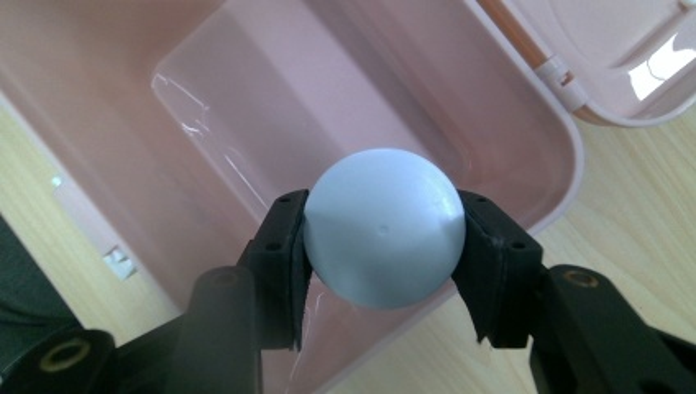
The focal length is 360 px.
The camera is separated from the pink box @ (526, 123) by 5.9 in.
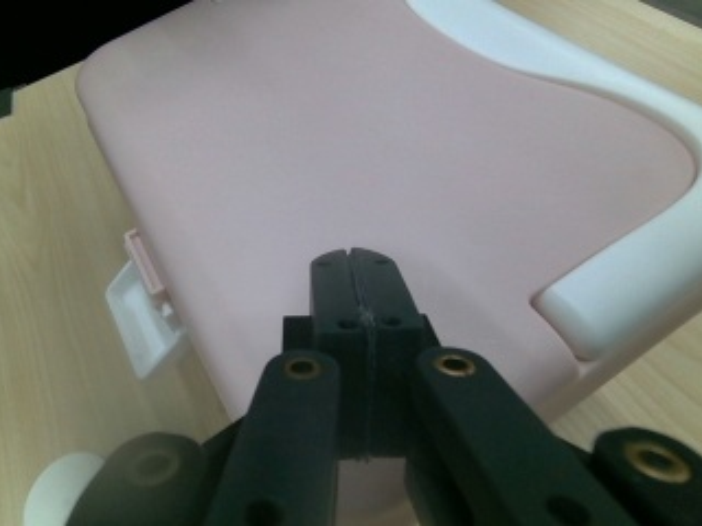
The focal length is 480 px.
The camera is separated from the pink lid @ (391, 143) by 6.4 in.
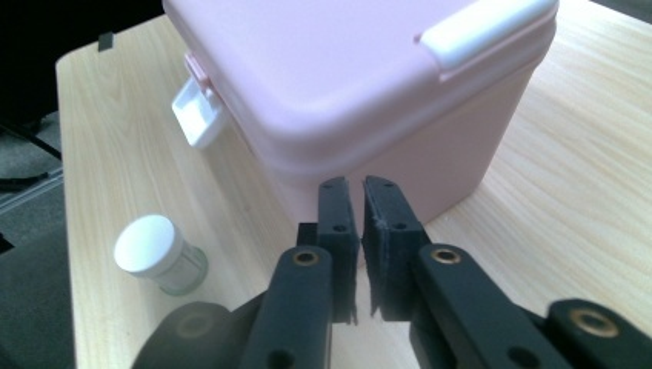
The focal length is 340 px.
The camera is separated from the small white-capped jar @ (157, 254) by 8.2 in.
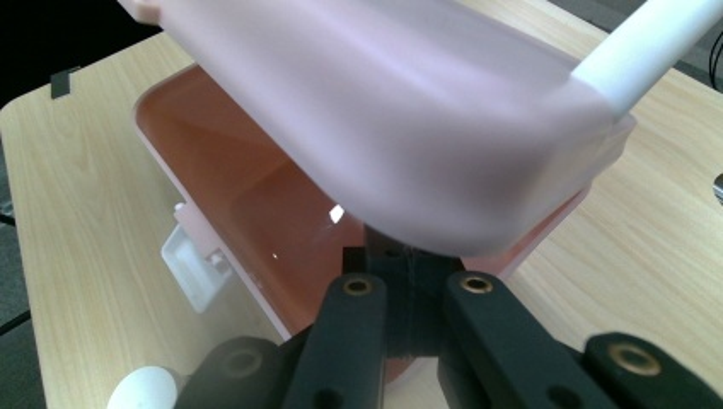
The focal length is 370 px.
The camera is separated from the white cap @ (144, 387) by 8.2 in.
